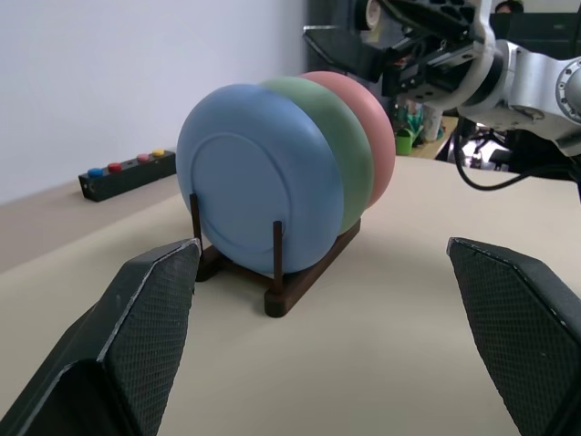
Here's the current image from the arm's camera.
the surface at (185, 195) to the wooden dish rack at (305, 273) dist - 148 millimetres
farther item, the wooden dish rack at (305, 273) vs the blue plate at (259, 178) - the wooden dish rack
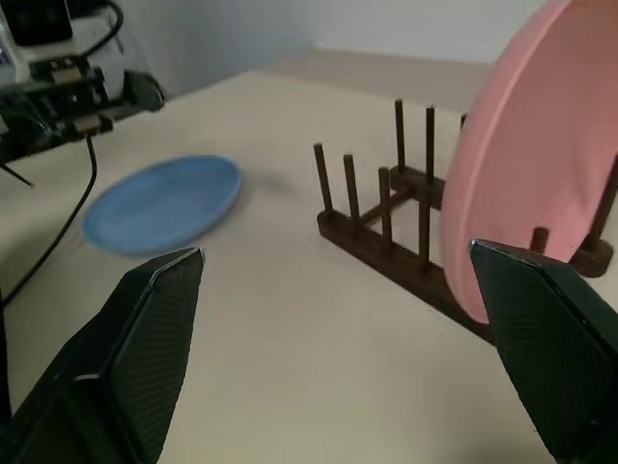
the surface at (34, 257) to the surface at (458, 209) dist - 468 millimetres
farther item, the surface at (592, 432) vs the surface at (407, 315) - the surface at (407, 315)
